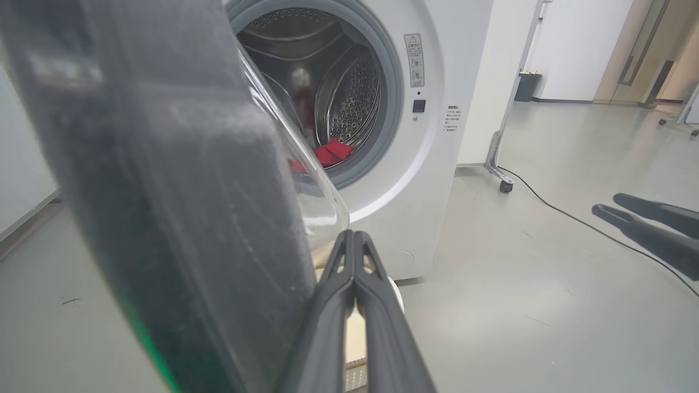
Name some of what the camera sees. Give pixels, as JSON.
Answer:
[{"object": "dark bin", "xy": [527, 87]}, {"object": "castor", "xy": [505, 185]}, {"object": "black cable", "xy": [573, 217]}]

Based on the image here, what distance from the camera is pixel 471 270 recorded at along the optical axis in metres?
0.849

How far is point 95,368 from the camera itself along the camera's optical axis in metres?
0.418

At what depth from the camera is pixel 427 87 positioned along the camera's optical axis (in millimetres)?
413

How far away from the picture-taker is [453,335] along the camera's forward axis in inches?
25.27

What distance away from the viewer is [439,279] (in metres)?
0.788

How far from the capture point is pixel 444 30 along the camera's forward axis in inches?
14.51

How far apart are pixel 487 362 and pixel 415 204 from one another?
0.415 metres

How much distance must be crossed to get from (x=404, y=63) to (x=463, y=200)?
0.893 m

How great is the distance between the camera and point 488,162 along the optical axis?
1191 mm

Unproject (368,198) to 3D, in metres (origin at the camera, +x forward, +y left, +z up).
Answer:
(0.525, -0.037, 0.020)

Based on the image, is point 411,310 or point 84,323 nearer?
point 84,323

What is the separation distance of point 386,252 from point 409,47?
403mm

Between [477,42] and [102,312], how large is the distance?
2.643 ft

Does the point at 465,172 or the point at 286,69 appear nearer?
the point at 286,69

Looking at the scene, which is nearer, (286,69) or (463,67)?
(463,67)

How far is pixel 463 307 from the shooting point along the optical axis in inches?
28.40

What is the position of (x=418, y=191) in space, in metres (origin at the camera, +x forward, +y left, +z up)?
(0.516, -0.133, 0.032)
